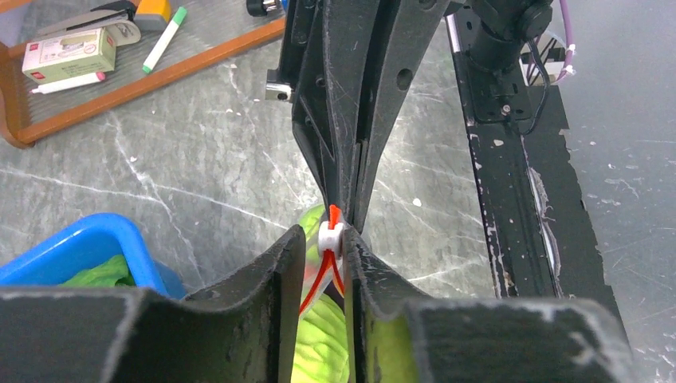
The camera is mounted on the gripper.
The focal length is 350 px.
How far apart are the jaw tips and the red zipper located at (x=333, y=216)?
10 millimeters
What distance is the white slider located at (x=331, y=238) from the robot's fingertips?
5 millimeters
